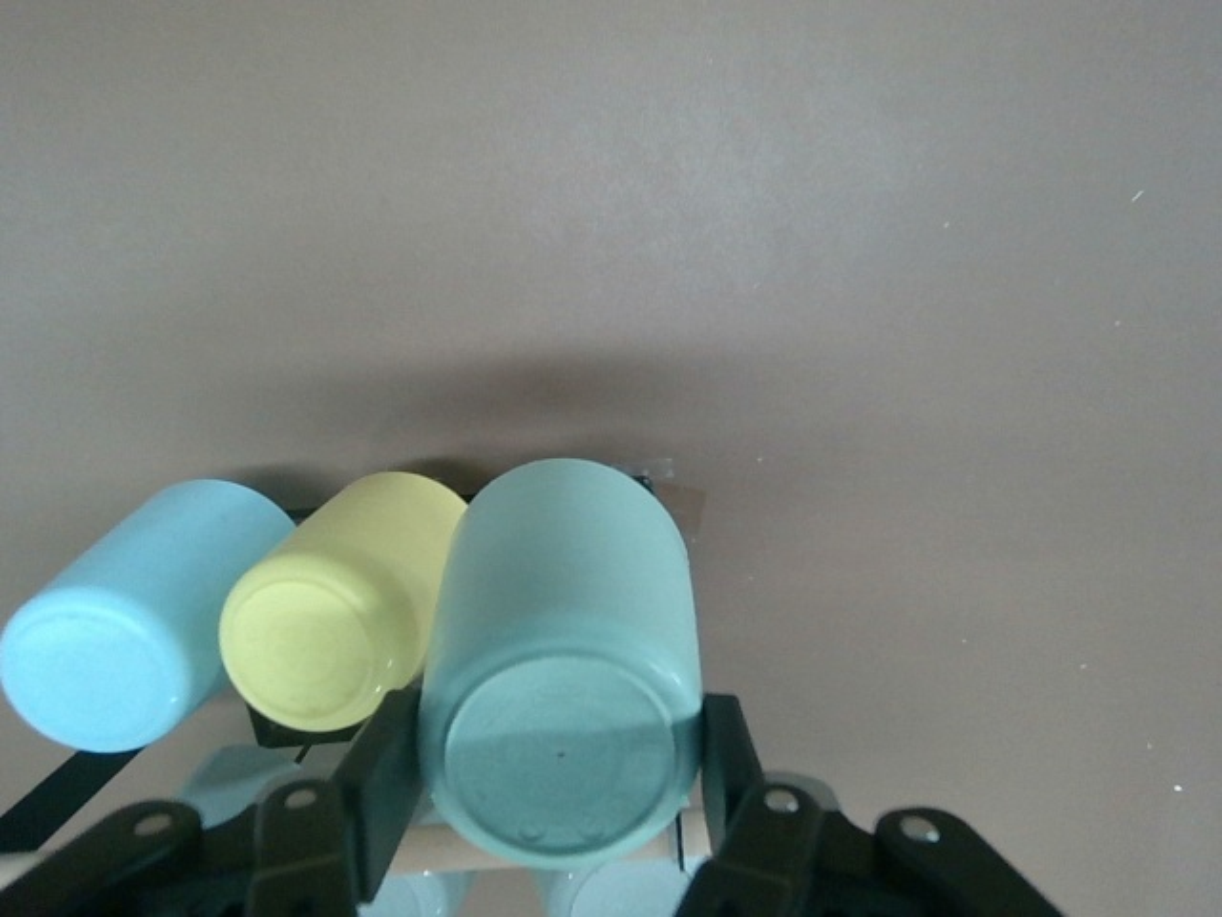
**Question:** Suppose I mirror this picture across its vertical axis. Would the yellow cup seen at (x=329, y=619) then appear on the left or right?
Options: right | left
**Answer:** right

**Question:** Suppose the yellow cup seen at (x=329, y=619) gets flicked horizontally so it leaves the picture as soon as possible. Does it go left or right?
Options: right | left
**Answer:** left

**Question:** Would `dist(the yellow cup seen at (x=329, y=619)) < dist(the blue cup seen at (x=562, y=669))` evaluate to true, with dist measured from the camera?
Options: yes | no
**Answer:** no

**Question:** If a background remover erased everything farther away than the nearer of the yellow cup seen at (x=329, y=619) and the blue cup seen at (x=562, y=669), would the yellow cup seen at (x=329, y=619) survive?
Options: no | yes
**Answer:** no

